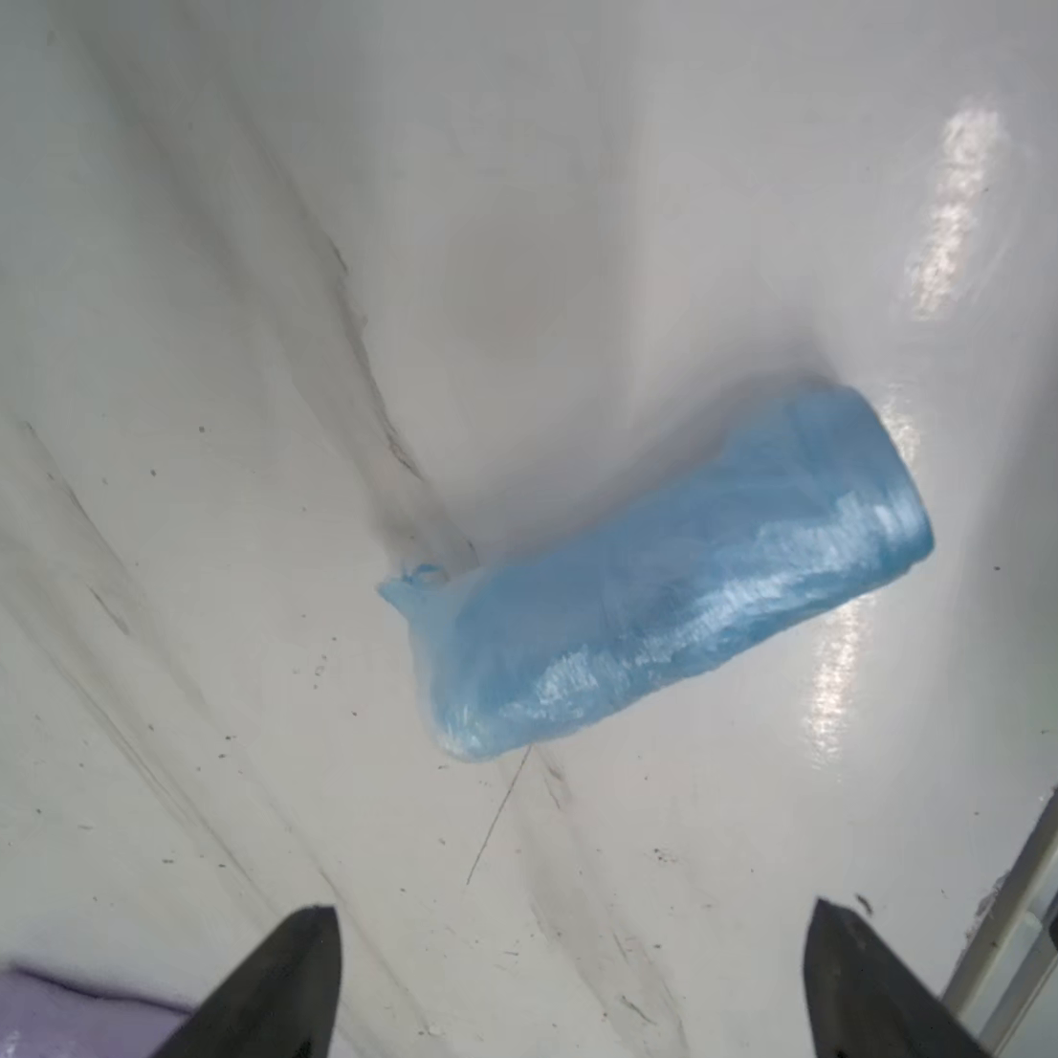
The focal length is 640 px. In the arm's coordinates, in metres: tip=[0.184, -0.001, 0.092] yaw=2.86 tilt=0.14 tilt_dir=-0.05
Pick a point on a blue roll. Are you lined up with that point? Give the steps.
Blue roll: pixel (556, 635)
Going straight down, the gripper lands at: (613, 718)
Offset right in the image: about -0.013 m
Offset up in the image: about 0.018 m
Image right, in the arm's axes = (cos(yaw), sin(yaw)) = (cos(2.86), sin(2.86)) = (-0.961, 0.278)
Image up, in the arm's axes = (-sin(yaw), cos(yaw)) = (-0.278, -0.961)
Move = offset right * image right + offset up * image up = -0.013 * (-0.961, 0.278) + 0.018 * (-0.278, -0.961) = (0.007, -0.021) m
Target = tip + move = (0.184, -0.001) + (0.007, -0.021) = (0.191, -0.022) m
Distance to move = sqrt(0.007^2 + (-0.021)^2) = 0.022 m
Lined up (within 0.02 m)? 0.022 >= 0.02, so no
